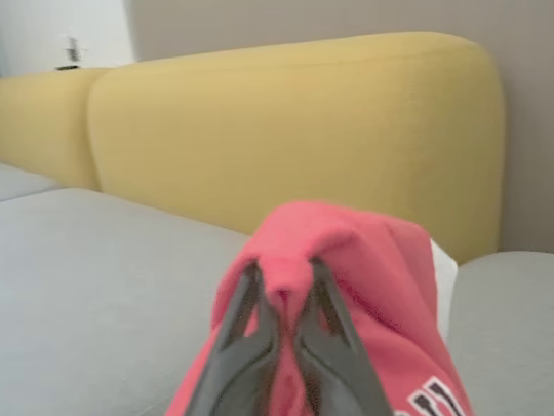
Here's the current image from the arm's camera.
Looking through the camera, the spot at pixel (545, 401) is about 396 millimeters away.
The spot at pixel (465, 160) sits 792 millimeters from the camera.
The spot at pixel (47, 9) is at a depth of 2264 millimeters.
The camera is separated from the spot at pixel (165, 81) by 1184 millimeters.
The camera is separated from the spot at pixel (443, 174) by 758 millimeters.
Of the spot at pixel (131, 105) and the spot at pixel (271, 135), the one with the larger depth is the spot at pixel (131, 105).
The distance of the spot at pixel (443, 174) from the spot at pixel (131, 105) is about 846 millimeters.
